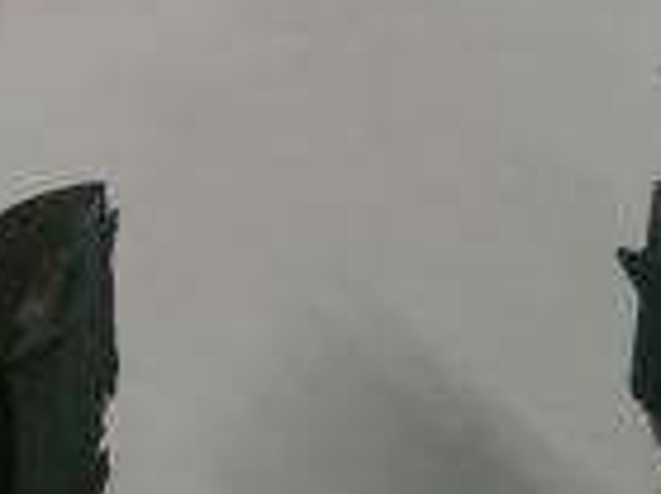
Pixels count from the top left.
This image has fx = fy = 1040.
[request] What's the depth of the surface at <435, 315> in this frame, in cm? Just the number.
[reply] 14.0
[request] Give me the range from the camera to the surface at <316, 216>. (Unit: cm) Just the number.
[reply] 14.6
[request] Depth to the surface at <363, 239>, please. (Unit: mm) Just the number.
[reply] 145
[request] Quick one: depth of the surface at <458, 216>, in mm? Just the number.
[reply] 148
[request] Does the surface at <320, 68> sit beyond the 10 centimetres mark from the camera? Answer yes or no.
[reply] Yes
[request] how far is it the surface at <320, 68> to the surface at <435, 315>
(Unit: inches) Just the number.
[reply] 1.7
